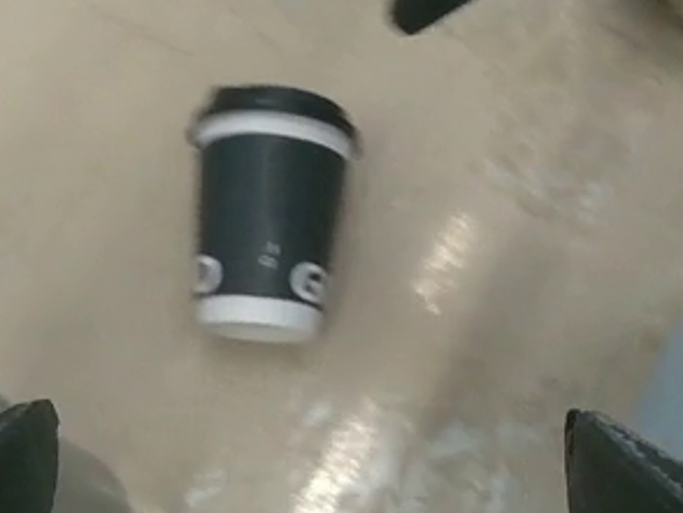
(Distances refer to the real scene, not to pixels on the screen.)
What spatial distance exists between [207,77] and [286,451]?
0.770 ft

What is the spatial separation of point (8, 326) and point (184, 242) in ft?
0.352

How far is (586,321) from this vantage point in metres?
0.496

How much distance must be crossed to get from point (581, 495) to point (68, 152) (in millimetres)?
463

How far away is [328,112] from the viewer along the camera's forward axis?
1.515ft

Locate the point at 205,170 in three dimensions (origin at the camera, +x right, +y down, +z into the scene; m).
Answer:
(-0.069, -0.044, 0.465)

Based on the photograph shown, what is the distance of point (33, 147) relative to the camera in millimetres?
544

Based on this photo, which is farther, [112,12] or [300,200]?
[112,12]

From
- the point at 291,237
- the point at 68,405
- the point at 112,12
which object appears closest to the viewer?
the point at 291,237

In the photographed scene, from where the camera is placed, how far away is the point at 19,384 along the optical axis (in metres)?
0.490

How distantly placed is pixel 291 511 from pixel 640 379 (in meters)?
0.199

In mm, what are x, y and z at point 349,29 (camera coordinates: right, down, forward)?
(5, -142, 571)

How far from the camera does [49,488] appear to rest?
0.145m

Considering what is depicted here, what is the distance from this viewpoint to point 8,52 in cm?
56.9

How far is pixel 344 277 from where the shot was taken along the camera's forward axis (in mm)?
509

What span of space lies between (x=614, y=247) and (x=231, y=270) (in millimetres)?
221

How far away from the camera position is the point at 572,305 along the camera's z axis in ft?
1.641

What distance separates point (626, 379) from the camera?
0.484m

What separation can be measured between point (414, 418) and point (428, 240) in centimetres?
10.3

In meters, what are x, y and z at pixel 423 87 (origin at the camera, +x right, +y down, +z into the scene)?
(0.050, -0.103, 0.554)

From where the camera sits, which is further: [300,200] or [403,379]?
[403,379]

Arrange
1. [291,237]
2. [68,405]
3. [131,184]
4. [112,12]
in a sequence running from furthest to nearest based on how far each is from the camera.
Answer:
[112,12], [131,184], [68,405], [291,237]
